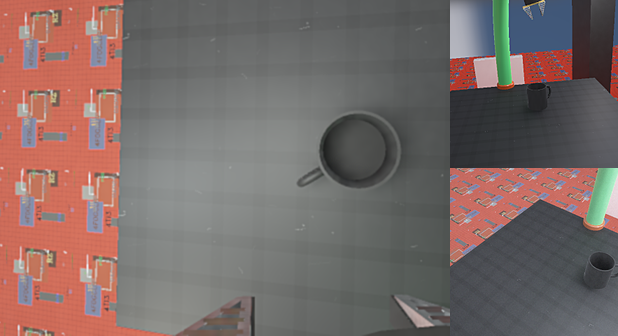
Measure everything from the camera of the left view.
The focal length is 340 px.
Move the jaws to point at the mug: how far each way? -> right 11.0 cm, then up 0.6 cm
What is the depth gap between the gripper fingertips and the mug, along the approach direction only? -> 34.6 cm
